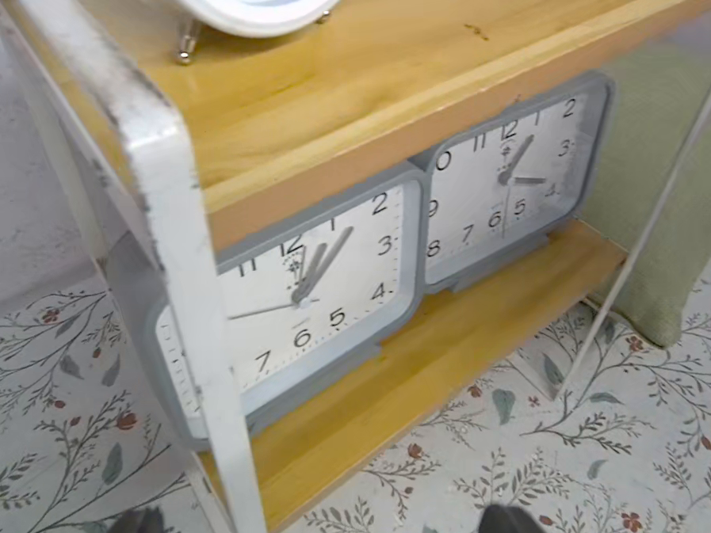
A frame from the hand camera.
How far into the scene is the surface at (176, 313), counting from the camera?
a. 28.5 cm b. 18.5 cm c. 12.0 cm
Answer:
c. 12.0 cm
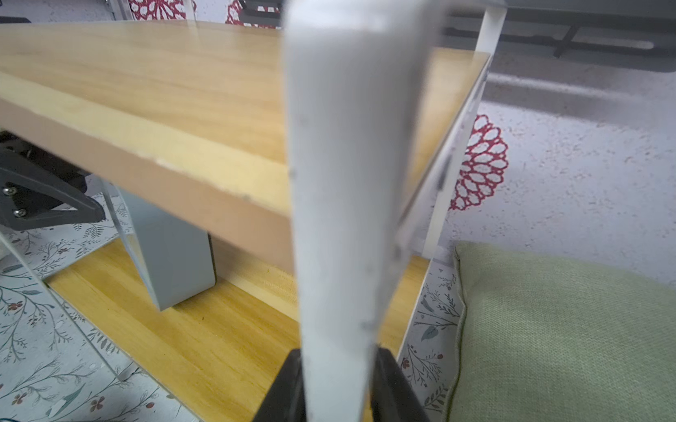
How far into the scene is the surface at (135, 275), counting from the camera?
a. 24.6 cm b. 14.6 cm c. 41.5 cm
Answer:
a. 24.6 cm
